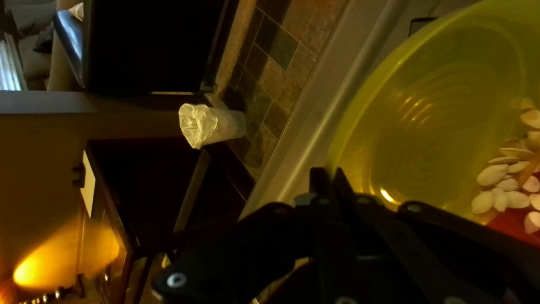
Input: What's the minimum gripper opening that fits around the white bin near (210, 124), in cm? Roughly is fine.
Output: 20
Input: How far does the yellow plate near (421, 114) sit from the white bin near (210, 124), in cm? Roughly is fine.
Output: 153
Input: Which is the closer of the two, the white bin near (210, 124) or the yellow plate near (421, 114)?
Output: yellow plate
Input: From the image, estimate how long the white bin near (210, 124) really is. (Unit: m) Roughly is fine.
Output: 0.38
